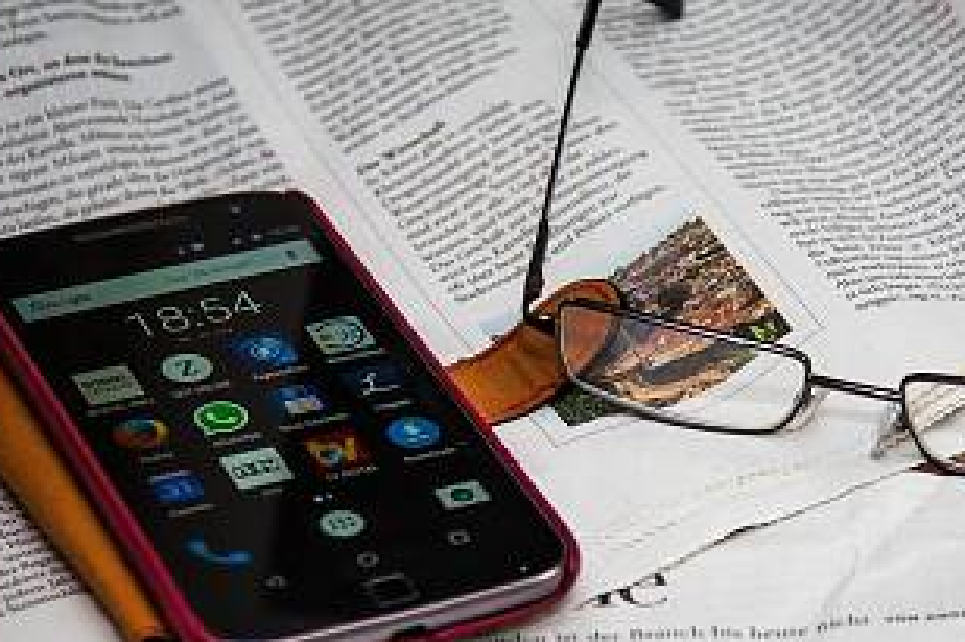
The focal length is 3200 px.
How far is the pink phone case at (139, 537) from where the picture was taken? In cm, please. 67.2 centimeters
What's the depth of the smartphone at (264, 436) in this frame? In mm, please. 703 millimeters
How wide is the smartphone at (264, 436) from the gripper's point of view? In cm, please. 8.2 centimeters
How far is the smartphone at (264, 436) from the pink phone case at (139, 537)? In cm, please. 4.4 centimeters
